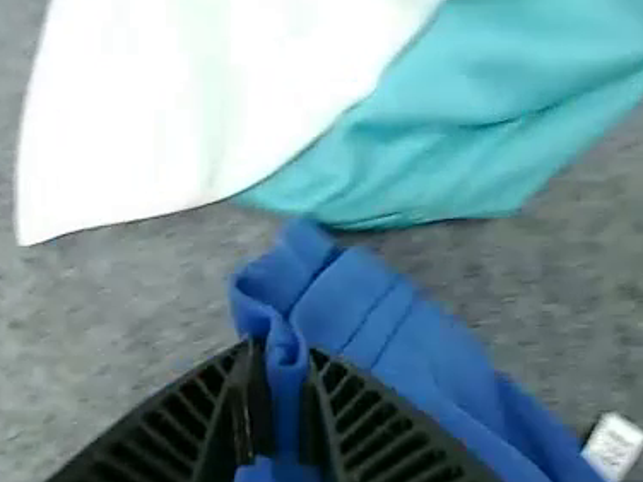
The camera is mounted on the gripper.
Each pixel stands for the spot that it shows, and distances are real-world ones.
**Please determine how far apart point column 58, row 284 and point column 159, row 288 are. Tell me briefly.**
Around 27 millimetres, point to point.

**Compute the depth of point column 48, row 282 in camera coordinates. Tell me briefly.**
Close to 207 millimetres.

**Point column 436, row 111 is it farther from camera than point column 159, row 288? (Y/N)**
N

